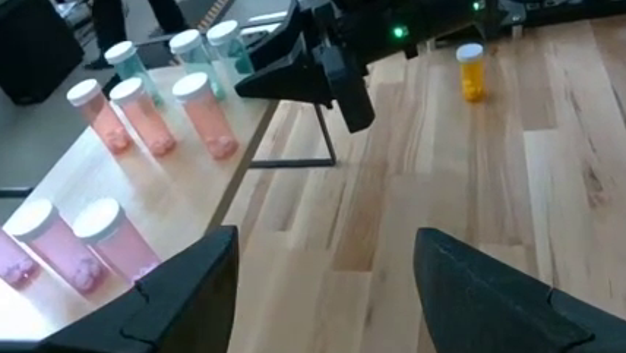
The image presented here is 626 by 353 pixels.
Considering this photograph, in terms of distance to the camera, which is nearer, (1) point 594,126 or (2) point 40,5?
(1) point 594,126

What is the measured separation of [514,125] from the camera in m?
0.495

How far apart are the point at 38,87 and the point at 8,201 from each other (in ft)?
3.679

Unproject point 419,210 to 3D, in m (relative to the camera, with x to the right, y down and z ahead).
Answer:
(0.099, 0.031, 0.451)

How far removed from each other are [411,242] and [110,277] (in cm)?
25.5

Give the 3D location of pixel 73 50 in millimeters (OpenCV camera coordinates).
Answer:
(-1750, -920, 3360)

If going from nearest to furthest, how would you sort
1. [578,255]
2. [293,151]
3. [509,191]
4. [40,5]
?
[578,255] < [509,191] < [293,151] < [40,5]

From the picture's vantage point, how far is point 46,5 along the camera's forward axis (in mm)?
3165

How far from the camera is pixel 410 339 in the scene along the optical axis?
36.4 cm

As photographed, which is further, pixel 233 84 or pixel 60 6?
pixel 60 6

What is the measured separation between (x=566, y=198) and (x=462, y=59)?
18.4 centimetres

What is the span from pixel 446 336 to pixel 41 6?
3.782 m

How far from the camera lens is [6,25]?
2891mm

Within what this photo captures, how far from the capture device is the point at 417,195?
1.520ft

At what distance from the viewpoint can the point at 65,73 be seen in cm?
327.1

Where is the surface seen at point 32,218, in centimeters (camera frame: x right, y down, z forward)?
(-15.2, 2.3, 25.0)

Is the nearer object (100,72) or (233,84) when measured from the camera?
(233,84)

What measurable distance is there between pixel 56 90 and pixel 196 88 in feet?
10.912

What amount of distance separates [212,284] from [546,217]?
15.35 inches

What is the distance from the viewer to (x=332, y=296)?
41.0 cm

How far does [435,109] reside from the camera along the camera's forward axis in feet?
1.802

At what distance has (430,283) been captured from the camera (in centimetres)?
9.8

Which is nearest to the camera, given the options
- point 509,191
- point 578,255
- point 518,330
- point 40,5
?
point 518,330
